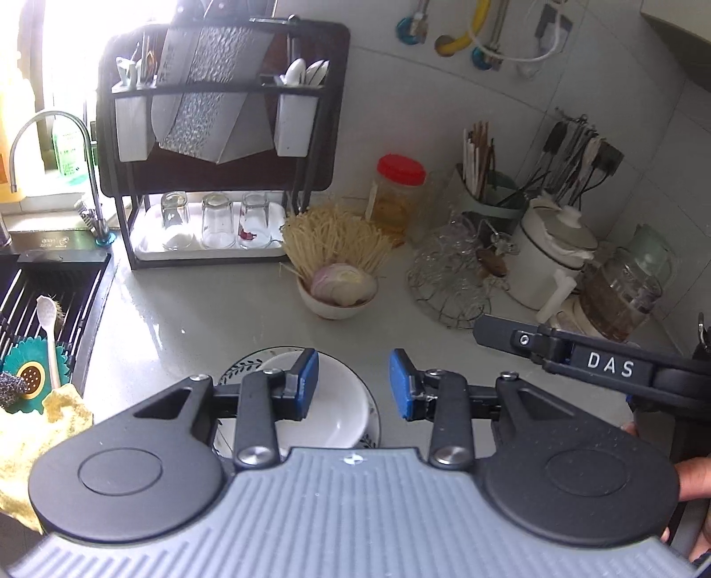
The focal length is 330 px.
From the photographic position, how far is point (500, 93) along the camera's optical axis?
57.6 cm

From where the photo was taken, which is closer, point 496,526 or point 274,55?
point 496,526

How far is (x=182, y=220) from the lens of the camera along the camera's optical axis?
53.7 cm

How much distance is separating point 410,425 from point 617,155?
100.5 cm

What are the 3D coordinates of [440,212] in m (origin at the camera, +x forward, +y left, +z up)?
(0.657, -0.172, 0.141)

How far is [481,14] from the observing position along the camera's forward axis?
0.40m

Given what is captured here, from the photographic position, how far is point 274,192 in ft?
1.83

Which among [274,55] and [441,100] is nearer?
[274,55]

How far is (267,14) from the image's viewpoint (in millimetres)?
399

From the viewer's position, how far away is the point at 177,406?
0.268 feet

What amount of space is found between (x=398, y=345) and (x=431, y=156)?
0.40 m

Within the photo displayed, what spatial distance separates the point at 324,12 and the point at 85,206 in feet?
1.89

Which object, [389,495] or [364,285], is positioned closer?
[389,495]

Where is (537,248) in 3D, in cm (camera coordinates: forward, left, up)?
(58.5, -35.7, 6.5)

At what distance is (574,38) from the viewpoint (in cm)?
48.3

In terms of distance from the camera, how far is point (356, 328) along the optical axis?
1.677 feet

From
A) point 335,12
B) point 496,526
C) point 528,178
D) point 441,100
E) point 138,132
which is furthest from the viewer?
point 528,178

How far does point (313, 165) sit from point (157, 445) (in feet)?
1.48

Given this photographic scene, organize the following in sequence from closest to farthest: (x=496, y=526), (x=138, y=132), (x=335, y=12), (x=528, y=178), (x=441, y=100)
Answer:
(x=496, y=526) < (x=138, y=132) < (x=335, y=12) < (x=441, y=100) < (x=528, y=178)

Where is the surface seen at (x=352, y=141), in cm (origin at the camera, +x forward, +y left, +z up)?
(60.0, 0.7, 26.7)

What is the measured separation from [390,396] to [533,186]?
61.7 cm

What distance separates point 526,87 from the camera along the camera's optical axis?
1.879 ft

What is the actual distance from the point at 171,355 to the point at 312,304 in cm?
21.0
